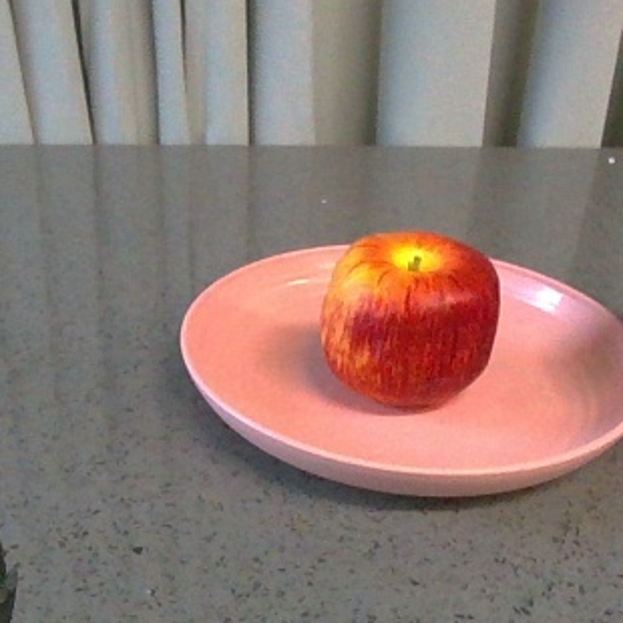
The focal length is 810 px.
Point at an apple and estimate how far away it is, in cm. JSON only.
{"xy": [412, 298], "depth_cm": 29.4}
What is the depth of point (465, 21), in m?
0.666
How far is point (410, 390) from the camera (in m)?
0.310
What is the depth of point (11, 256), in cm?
49.4
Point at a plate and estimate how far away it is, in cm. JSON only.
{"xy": [561, 390], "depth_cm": 34.3}
